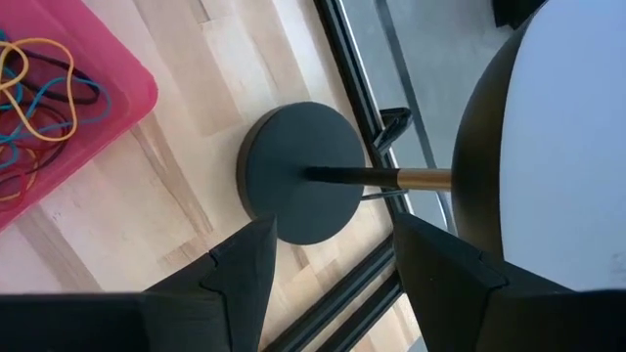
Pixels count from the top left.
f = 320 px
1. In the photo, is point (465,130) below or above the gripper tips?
above
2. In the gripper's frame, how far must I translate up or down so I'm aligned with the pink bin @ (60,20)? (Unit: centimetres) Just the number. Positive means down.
-8.1
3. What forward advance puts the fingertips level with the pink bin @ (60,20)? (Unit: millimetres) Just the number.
164
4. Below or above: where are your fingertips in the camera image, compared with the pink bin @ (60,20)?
below
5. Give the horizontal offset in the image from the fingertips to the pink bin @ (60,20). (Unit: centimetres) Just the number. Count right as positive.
-20.0
